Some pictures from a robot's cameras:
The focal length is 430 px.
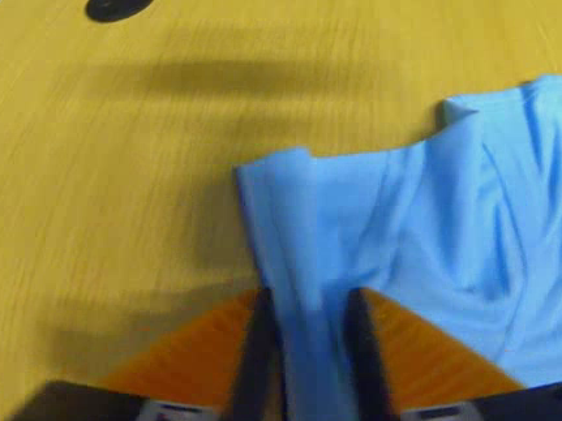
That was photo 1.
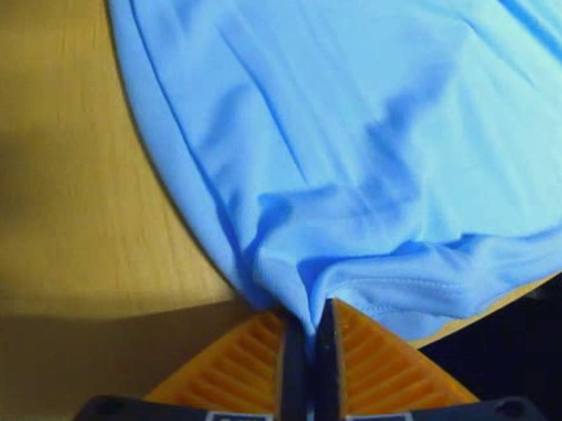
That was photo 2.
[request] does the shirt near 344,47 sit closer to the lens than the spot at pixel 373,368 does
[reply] No.
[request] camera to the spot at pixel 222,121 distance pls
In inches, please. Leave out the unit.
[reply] 5.7
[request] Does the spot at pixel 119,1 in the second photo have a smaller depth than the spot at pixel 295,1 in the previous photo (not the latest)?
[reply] Yes.
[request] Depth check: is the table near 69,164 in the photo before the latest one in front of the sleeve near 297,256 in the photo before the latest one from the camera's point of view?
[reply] No.
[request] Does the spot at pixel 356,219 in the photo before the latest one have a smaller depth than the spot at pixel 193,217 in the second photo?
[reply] No.
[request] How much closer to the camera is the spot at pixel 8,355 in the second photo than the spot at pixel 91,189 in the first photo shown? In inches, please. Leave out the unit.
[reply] 2.7
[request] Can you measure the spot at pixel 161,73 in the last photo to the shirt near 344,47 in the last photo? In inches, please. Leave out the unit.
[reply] 3.2
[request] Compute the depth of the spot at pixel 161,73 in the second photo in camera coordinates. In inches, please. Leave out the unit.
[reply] 5.5
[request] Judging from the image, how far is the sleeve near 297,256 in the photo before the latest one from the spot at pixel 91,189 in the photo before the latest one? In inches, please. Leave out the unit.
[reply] 4.1
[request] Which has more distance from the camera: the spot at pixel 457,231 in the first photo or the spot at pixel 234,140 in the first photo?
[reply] spot at pixel 234,140 in the first photo
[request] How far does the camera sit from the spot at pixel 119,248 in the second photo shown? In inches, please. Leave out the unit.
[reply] 5.3
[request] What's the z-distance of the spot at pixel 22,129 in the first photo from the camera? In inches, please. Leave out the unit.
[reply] 8.0
